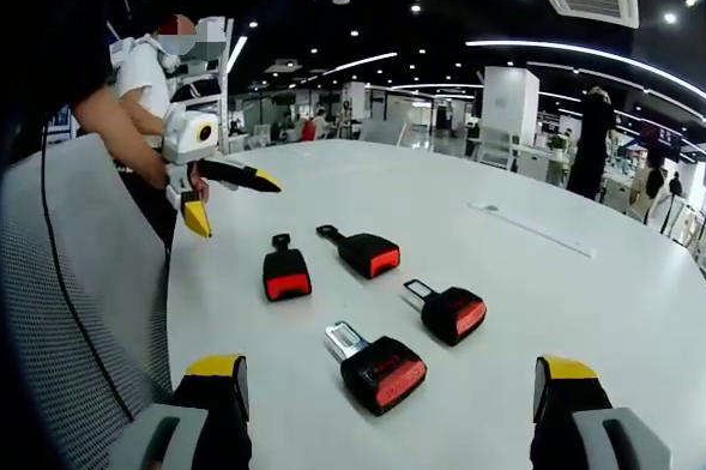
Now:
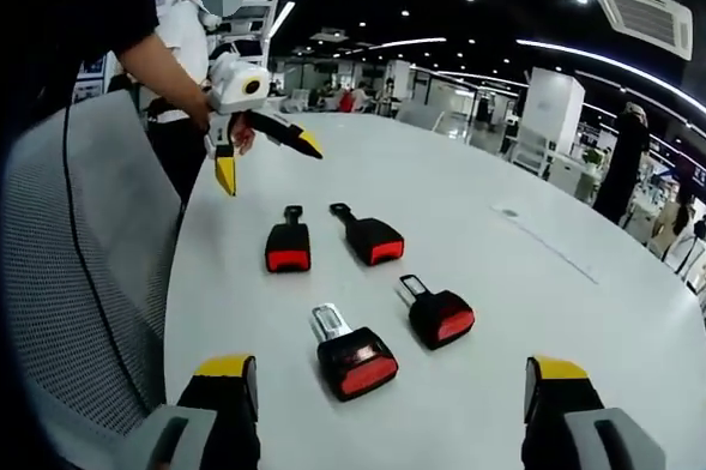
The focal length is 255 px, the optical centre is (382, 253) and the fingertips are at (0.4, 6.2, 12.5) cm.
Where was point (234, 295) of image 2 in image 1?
[239, 330]
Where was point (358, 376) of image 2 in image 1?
[391, 385]
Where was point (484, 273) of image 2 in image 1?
[481, 267]
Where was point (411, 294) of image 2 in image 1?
[419, 297]
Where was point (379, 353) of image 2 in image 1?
[406, 358]
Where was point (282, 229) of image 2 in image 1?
[275, 257]
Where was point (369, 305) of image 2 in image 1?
[378, 315]
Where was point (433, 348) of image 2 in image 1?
[453, 344]
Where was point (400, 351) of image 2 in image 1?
[424, 353]
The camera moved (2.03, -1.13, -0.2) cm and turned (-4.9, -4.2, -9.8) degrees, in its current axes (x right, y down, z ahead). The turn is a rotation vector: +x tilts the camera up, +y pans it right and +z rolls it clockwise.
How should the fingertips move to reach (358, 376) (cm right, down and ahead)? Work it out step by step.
Same point in image 1: (391, 385)
Lens distortion: small
With the camera's turn undone = (391, 385) rotated by (4.9, 4.2, 9.8) degrees = (389, 360)
Parallax in x = 389 - 358 = 31 px
Pixels from centre = 389 - 382 = 7 px
Depth = (focal length * move right - pixels from centre * move ahead) / parallax = (255 * 2.03 - 7 * (-0.2)) / 31 = (517.65 - (-1.4)) / 31 = 519.05 / 31 = 16.7 cm
Right of the camera ≈ -1.7 cm
Down from the camera ≈ 8.8 cm
Offset = (right, down, depth) - fingertips = (-1.7, 8.8, 16.7) - (0.4, 6.2, 12.5) = (-2.1, 2.6, 4.2) cm
Between the fingers? no
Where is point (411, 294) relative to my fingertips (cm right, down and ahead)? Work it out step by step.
Same point in image 1: (419, 297)
Lens distortion: small
With the camera's turn undone = (419, 297) rotated by (4.9, 4.2, 9.8) degrees = (431, 283)
Parallax in x = 431 - 411 = 20 px
Pixels from centre = 431 - 382 = 49 px
Depth = (focal length * move right - pixels from centre * move ahead) / parallax = (255 * 2.03 - 49 * (-0.2)) / 20 = (517.65 - (-9.8)) / 20 = 527.45 / 20 = 26.4 cm
Right of the camera = (x - centre x) * depth / focal length = (411 - 382) * 26.4 / 255 = 3.0 cm
Down from the camera = (y - centre y) * depth / focal length = (294 - 253) * 26.4 / 255 = 4.2 cm
Offset = (right, down, depth) - fingertips = (3.0, 4.2, 26.4) - (0.4, 6.2, 12.5) = (2.6, -2.0, 13.9) cm
Between the fingers? no
